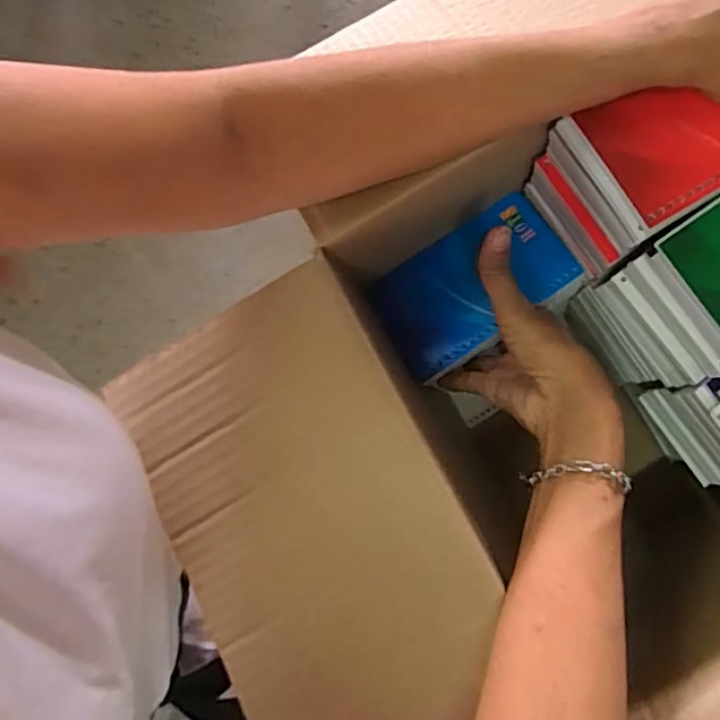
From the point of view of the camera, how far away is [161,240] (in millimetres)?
1382

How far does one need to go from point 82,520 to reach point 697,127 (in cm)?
33.7

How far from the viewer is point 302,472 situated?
33.7cm

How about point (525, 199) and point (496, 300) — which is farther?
point (525, 199)

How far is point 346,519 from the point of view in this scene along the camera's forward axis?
331mm

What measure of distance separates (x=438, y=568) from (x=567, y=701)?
8.5cm

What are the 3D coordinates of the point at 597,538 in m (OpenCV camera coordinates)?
(0.106, 0.078, 0.277)

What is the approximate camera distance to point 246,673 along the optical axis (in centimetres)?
34.8

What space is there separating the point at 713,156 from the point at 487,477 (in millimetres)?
328

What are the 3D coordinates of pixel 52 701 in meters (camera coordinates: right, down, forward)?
(-0.098, 0.111, 0.252)

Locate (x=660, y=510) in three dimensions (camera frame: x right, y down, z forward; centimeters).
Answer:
(26.8, 13.2, 54.1)

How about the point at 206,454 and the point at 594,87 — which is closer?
the point at 594,87

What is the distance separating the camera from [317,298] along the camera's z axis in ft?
1.10

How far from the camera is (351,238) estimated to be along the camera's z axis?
1.134ft

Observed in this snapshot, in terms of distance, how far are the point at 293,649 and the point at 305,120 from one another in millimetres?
254

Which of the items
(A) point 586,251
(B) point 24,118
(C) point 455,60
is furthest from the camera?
(A) point 586,251

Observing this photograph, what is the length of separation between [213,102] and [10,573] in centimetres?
19.5

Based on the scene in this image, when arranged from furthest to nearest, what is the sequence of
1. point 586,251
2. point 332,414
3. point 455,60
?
point 586,251 → point 332,414 → point 455,60

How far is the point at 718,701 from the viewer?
279 millimetres

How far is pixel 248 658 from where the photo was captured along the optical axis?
1.137 feet

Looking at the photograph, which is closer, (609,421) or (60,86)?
(60,86)

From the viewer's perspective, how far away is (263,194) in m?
0.32

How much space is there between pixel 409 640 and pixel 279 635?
66 millimetres
